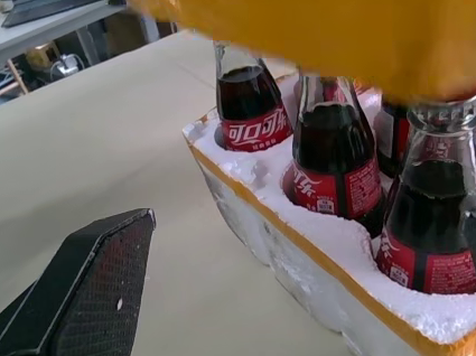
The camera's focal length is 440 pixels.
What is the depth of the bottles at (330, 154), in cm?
24.8
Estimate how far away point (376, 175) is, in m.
0.257
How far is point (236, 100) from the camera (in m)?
0.300
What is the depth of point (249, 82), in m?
0.295
